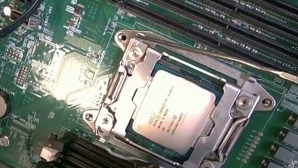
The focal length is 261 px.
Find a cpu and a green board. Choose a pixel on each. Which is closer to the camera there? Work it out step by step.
Cpu: at (175, 109), depth ~ 15.5 cm
Green board: at (21, 90), depth ~ 18.1 cm
Comparison: 15.5 < 18.1
Closer: cpu
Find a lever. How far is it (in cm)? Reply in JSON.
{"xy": [225, 57], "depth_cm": 14.9}
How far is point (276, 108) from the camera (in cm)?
15.1
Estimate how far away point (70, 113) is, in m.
0.177
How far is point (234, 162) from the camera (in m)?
0.161
